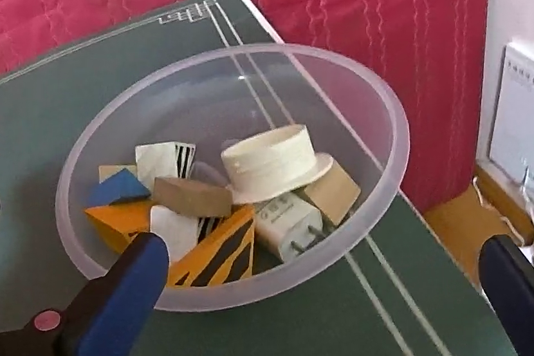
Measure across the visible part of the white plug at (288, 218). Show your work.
Actual size: about 3.1 cm
Opposite edges: (263, 245), (306, 201)
Size in the image = sqrt((306 - 263)^2 + (245 - 201)^2) = 62 px
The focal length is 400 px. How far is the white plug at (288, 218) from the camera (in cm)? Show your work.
Distance = focal length * actual size / size in the image = 400 * 3.1 / 62 = 20.0 cm
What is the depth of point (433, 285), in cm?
18.2
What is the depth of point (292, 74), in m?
0.320
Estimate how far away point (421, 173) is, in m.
0.947
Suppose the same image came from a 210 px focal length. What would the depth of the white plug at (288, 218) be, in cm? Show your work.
Distance = focal length * actual size / size in the image = 210 * 3.1 / 62 = 10.5 cm
